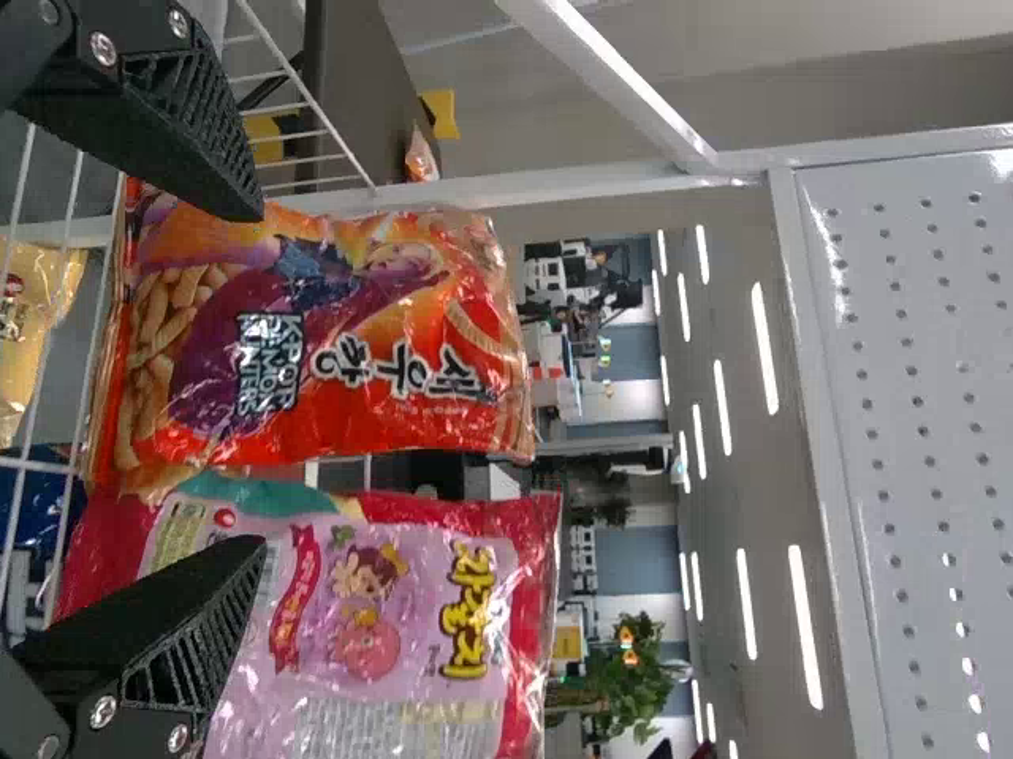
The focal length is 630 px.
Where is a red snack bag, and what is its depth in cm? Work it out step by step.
Location: (287, 339)
Opposite edges: (107, 331), (515, 311)
Apparent size = √((515 − 107)² + (331 − 311)²) = 408 px
True size ≈ 20.2 cm
Depth = focal length × true size ÷ apparent size = 630 × 20.2 ÷ 408 = 31.2 cm
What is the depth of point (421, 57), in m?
1.740
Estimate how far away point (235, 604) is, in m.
0.129
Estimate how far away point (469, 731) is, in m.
0.299
